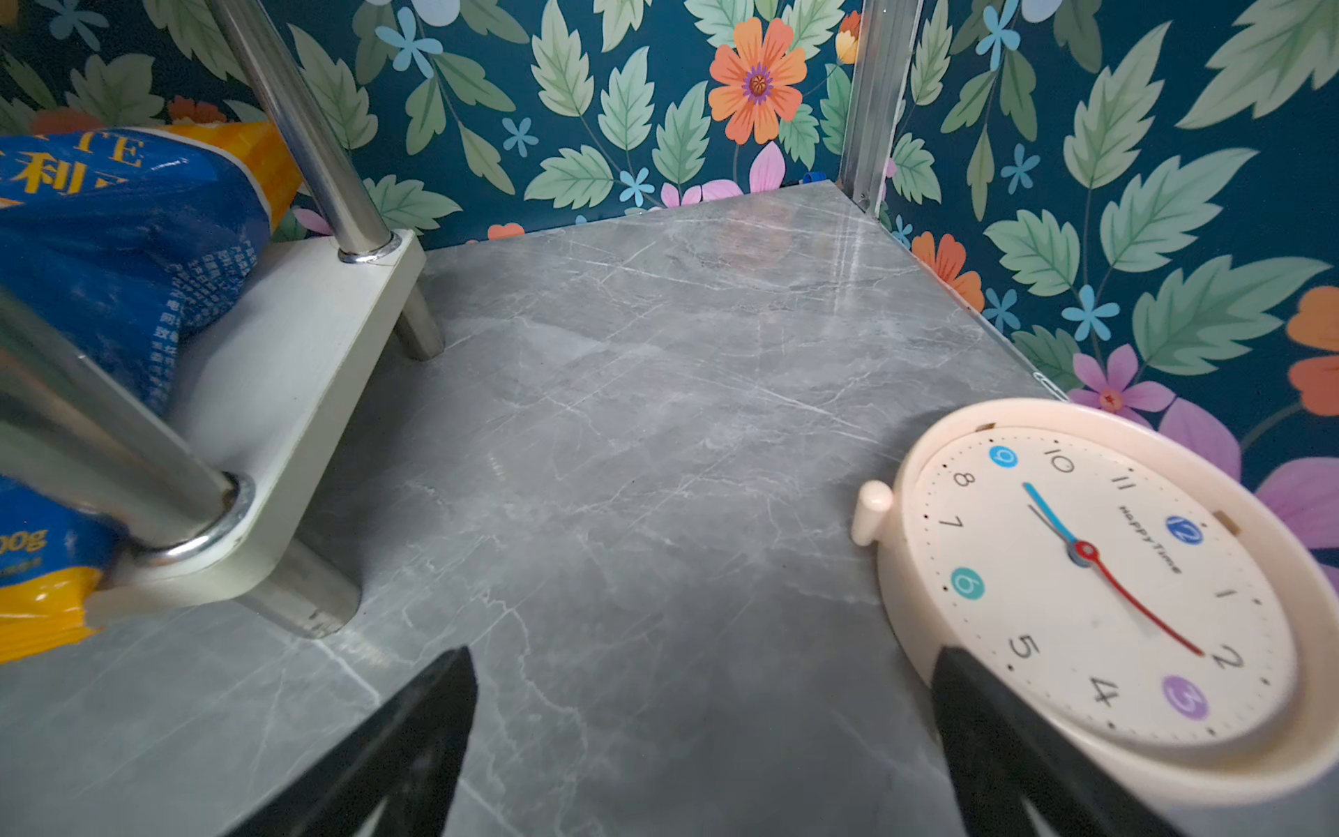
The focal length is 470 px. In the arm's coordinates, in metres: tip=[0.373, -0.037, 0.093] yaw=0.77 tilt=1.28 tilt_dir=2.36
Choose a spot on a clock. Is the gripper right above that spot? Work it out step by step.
Clock: at (1076, 553)
Where the gripper would land: (714, 765)
Gap right in the picture ~ 0.123 m
Gap up in the picture ~ 0.046 m
Picture right, in the arm's axes = (cos(yaw), sin(yaw)) = (cos(0.77), sin(0.77)) = (0.718, 0.696)
Picture up, in the arm's axes = (-sin(yaw), cos(yaw)) = (-0.696, 0.718)
Move = gap right * picture right + gap up * picture up = 0.123 * (0.718, 0.696) + 0.046 * (-0.696, 0.718) = (0.056, 0.119) m
Target = tip + move = (0.373, -0.037) + (0.056, 0.119) = (0.429, 0.082) m
Distance to move = sqrt(0.056**2 + 0.119**2) = 0.132 m
Lined up (within 0.02 m)? 0.132 >= 0.02, so no
